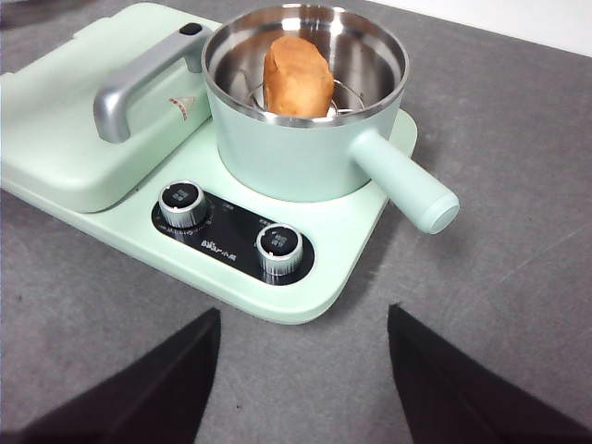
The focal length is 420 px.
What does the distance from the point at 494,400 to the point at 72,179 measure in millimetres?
315

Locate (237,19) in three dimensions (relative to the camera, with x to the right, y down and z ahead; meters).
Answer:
(-0.055, -0.166, 0.347)

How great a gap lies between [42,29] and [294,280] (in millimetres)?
575

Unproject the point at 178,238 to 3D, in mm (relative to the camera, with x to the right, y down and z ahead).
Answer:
(-94, 13, 314)

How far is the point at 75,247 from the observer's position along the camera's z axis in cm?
37.3

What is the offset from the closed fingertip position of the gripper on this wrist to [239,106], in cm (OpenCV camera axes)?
(-4.5, -10.7, 16.1)

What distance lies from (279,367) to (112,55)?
0.329 metres

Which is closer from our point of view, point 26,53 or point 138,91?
point 138,91

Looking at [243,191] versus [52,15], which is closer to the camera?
[243,191]

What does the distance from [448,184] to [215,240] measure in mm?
253

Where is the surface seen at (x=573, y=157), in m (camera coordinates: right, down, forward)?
(0.298, -0.070, 0.463)

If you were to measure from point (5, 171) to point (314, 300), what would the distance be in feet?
0.872

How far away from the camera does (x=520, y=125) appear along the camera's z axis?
1.623 feet

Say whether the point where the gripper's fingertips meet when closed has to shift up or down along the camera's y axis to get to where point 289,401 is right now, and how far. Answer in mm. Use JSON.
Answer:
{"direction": "down", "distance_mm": 100}

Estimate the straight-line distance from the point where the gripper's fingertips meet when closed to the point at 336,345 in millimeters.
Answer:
214

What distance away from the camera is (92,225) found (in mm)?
325

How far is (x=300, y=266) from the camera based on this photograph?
0.993 feet

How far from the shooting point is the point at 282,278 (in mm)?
296

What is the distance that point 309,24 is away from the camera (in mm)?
372

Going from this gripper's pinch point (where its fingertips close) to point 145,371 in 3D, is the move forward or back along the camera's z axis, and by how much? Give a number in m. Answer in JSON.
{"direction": "back", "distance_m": 0.038}

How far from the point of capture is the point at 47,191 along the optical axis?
0.321 metres

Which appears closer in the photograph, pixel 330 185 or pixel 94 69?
pixel 330 185

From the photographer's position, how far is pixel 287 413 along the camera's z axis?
0.964 ft

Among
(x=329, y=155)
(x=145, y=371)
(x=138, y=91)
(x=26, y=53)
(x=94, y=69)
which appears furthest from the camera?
(x=26, y=53)

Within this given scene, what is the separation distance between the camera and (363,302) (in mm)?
349

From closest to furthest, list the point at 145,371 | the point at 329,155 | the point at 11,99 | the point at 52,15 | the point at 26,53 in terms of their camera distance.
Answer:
1. the point at 145,371
2. the point at 329,155
3. the point at 11,99
4. the point at 26,53
5. the point at 52,15

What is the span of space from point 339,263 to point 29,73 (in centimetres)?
33.2
